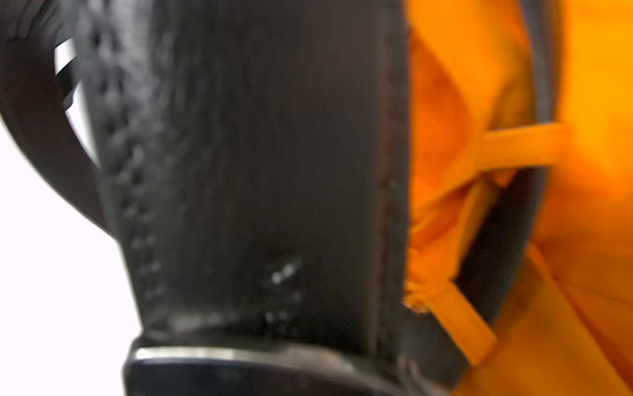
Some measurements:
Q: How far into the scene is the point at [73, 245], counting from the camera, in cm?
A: 25.9 cm.
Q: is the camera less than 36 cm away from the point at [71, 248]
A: Yes.
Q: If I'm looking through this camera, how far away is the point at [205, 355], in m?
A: 0.045 m.
